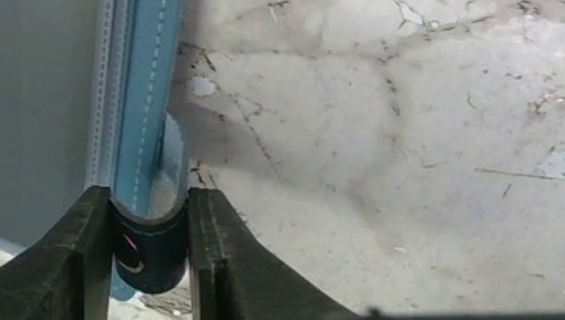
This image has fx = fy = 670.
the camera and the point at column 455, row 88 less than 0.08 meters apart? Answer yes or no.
no
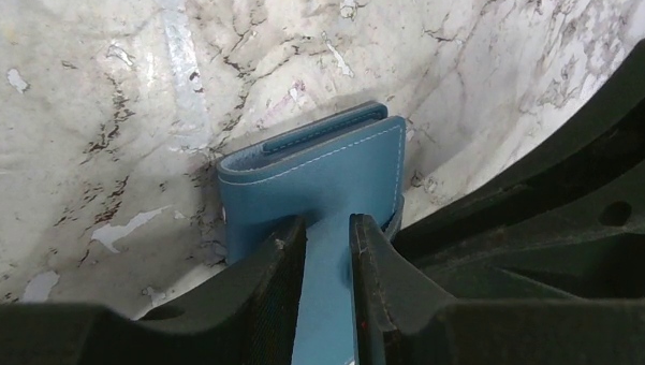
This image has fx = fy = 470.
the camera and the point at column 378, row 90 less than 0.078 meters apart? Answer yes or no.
no
